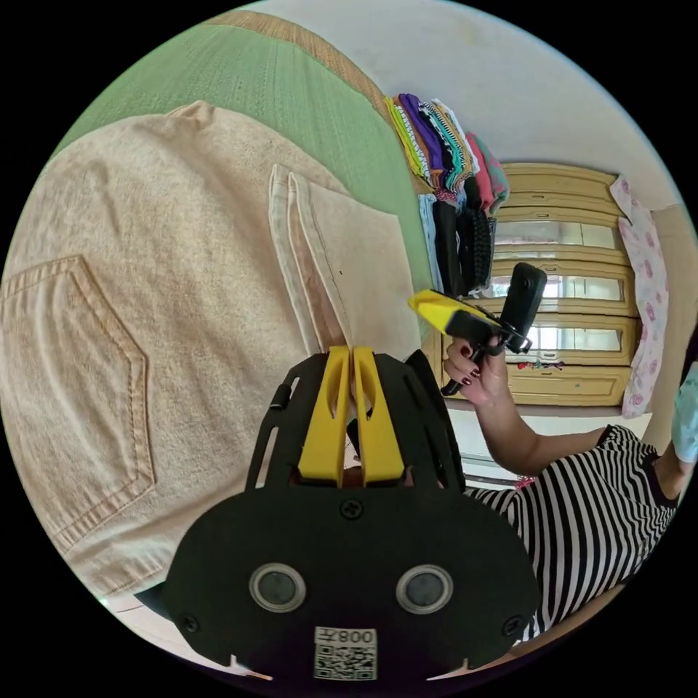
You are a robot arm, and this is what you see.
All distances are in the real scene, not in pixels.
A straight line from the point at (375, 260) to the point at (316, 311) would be 18.4 cm long.
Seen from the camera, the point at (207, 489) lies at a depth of 12.5 cm.
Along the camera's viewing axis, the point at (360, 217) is 30.0 cm out.
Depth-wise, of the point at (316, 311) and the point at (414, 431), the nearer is the point at (414, 431).
